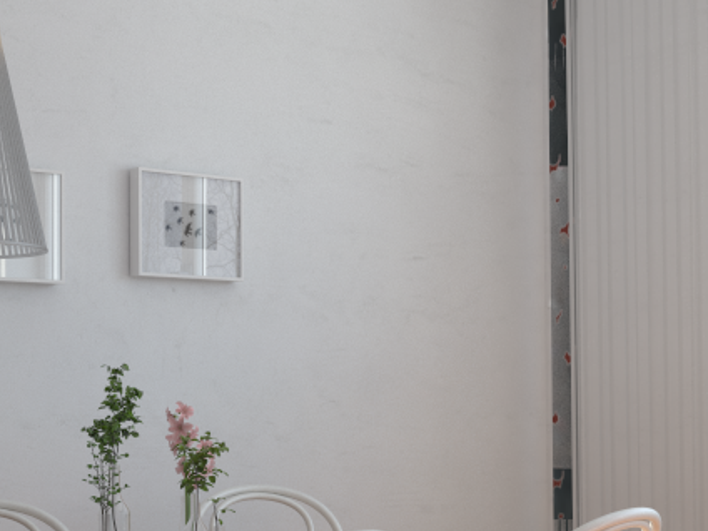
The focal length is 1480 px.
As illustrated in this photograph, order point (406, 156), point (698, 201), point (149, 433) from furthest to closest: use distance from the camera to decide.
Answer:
point (406, 156), point (698, 201), point (149, 433)

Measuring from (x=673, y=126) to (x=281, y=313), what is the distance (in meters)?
1.25

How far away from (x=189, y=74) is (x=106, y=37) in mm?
246

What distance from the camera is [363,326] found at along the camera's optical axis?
4.25 metres

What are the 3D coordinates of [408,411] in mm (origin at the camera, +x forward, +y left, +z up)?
(4328, -159, -428)

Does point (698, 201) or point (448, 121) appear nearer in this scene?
point (698, 201)

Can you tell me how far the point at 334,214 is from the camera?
422 cm

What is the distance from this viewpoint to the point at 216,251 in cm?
392

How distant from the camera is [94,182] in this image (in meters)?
3.77

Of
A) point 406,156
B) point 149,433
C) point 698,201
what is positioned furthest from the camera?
point 406,156

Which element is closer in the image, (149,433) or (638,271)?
(149,433)

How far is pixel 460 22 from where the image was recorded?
4.57 m

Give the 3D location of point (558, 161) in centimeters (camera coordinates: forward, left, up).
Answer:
(469, -65, 33)

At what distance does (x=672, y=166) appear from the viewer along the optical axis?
423 centimetres

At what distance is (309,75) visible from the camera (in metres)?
4.21

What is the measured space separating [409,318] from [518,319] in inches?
17.5

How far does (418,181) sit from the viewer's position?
4419mm

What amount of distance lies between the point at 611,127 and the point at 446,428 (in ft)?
3.35

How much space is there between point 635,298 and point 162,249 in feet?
4.56

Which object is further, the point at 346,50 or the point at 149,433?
the point at 346,50

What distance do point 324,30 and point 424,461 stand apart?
1272mm

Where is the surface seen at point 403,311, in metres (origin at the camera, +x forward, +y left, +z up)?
(4.35, -0.15, -0.14)

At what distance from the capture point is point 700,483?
13.3 feet
